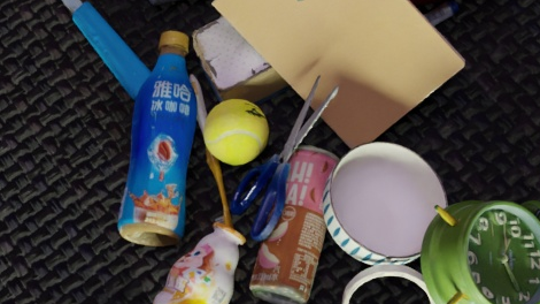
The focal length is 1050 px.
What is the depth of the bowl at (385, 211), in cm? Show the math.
Endpoints: (323, 203), (447, 203)
Real span ≈ 11.7 cm
Apparent span = 447 - 323 = 124 px
Distance = focal length · real span / apparent span = 1050 · 11.7 / 124 = 99.1 cm
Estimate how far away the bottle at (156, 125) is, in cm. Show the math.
Endpoints: (175, 30), (148, 246)
Real span ≈ 21.7 cm
Apparent span = √((175 - 148)² + (246 - 30)²) = 218 px
Distance = focal length · real span / apparent span = 1050 · 21.7 / 218 = 104.5 cm
